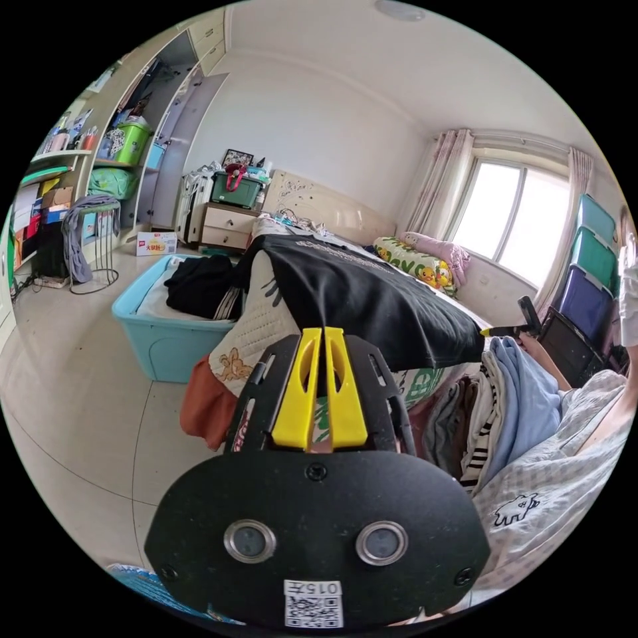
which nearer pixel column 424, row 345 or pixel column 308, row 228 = pixel column 424, row 345
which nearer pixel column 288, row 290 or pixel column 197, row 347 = pixel column 288, row 290
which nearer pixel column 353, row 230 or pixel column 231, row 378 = pixel column 231, row 378
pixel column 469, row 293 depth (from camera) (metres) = 1.979
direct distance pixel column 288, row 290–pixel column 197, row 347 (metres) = 0.448
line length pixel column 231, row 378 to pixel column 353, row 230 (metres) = 3.306
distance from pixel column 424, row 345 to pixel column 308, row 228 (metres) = 2.296
